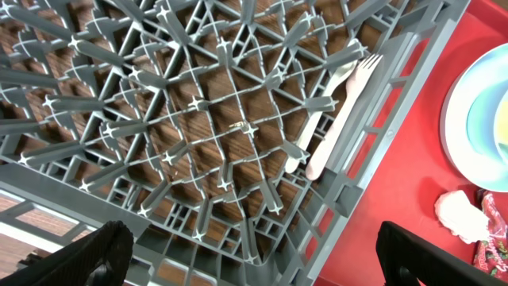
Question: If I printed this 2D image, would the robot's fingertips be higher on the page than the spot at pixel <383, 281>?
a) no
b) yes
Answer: b

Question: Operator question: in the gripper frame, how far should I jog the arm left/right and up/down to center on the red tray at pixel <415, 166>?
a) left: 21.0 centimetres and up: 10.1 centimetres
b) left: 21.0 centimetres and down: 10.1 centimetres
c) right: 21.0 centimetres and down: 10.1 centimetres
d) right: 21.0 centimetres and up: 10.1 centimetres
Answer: c

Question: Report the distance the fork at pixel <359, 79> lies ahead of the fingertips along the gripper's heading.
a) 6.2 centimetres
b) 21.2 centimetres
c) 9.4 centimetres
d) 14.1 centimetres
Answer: b

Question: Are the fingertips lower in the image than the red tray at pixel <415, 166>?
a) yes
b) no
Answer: a

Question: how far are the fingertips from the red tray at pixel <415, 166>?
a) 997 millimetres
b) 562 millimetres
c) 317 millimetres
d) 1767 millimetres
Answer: c

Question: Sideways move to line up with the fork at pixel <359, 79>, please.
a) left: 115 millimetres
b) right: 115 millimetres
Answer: b

